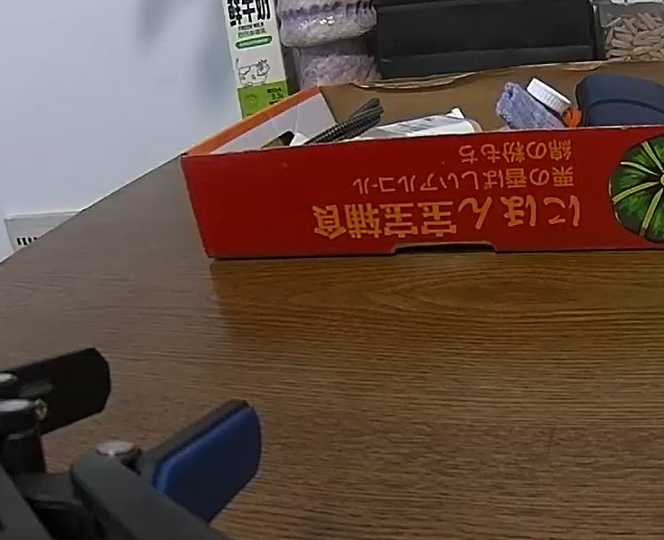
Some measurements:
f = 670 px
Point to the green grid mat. not in this picture
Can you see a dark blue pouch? yes
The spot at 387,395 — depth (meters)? 0.269
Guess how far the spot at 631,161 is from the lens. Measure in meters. 0.312
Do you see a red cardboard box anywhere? yes
